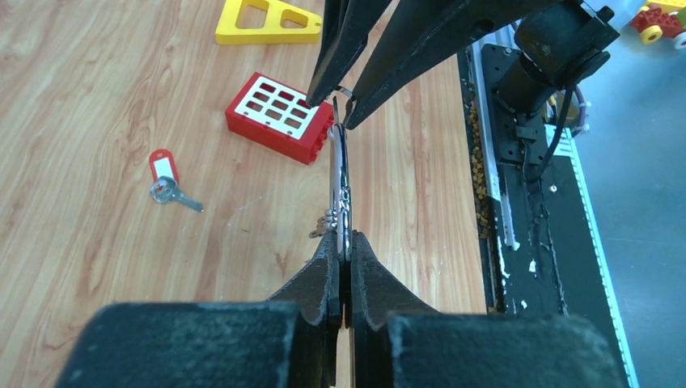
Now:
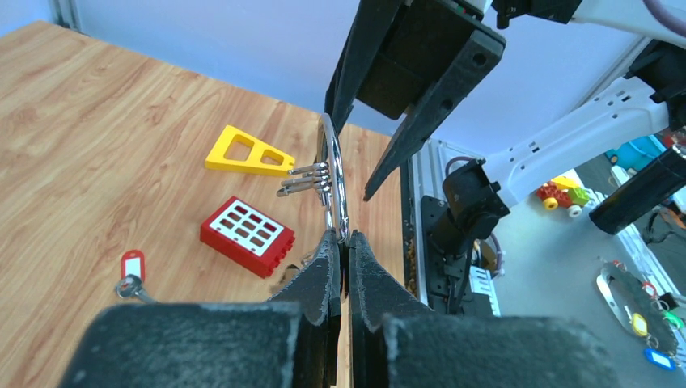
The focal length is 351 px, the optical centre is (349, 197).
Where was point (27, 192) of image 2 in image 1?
[30, 99]
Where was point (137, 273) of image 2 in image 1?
[170, 174]
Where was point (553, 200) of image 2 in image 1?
[657, 29]
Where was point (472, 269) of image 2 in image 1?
[549, 128]
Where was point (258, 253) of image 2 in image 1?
[296, 136]
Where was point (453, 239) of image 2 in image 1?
[526, 94]
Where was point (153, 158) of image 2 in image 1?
[155, 40]
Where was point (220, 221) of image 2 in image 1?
[246, 104]
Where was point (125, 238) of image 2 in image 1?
[148, 138]
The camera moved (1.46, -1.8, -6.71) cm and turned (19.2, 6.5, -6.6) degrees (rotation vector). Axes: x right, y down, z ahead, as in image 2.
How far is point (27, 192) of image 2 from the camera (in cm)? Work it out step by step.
In image 1: (30, 99)
Lens distortion: small
Without the rotation = (30, 99) rotated by (-19.2, -6.5, 6.6) degrees = (-22, 175)
Parallax in x = -22 - 27 = -49 px
Pixels from centre = -22 - 349 = -371 px
Depth = (focal length * move right - pixels from centre * move ahead) / parallax = (351 * 1.46 - (-371) * (-6.71)) / (-49) = (512.46 - 2489.41) / (-49) = -1976.95 / (-49) = 40.3 cm
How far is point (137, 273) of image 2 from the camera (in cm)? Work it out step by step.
In image 1: (170, 174)
Lens distortion: small
Without the rotation = (170, 174) rotated by (-19.2, -6.5, 6.6) degrees = (108, 271)
Parallax in x = 108 - 137 = -29 px
Pixels from centre = 108 - 349 = -241 px
Depth = (focal length * move right - pixels from centre * move ahead) / parallax = (351 * 1.46 - (-241) * (-6.71)) / (-29) = (512.46 - 1617.11) / (-29) = -1104.65 / (-29) = 38.1 cm
